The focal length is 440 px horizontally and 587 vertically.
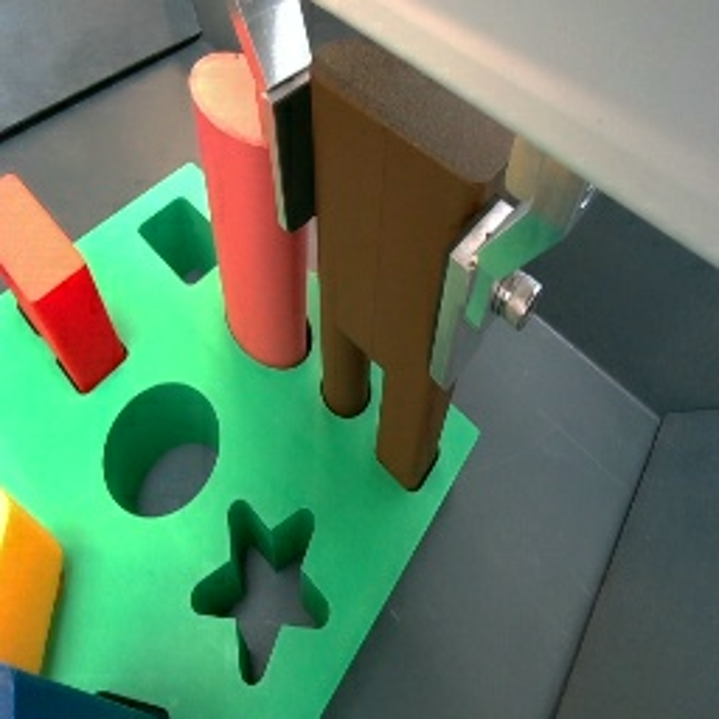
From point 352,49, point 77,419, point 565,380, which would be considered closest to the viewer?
point 352,49

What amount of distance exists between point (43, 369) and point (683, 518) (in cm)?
34.4

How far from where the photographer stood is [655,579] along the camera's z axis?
22.6 cm

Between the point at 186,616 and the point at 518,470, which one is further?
the point at 518,470

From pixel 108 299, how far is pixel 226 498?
0.114 m

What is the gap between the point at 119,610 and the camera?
0.173m

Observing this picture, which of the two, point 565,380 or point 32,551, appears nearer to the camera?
point 32,551

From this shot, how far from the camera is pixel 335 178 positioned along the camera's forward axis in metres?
0.143

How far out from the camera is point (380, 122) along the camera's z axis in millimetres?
118

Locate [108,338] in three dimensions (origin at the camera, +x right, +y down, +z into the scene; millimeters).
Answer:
(-118, -8, 212)

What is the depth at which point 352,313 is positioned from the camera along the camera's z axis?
172 mm

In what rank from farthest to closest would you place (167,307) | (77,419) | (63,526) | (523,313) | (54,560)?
1. (167,307)
2. (77,419)
3. (63,526)
4. (54,560)
5. (523,313)

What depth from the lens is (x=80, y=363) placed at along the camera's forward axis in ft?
0.675

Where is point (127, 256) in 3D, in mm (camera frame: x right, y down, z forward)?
(-130, -45, 254)

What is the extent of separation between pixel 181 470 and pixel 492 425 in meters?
0.194

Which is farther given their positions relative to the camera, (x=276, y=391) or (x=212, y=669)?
(x=276, y=391)

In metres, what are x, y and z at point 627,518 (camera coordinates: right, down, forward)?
(0.165, 0.071, 0.258)

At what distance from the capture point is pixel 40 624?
0.152 meters

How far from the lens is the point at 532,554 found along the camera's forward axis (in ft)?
0.822

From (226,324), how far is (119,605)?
0.370 feet

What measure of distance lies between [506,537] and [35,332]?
0.891 feet

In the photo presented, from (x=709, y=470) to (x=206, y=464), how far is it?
0.290 meters

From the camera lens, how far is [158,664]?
16.6 cm
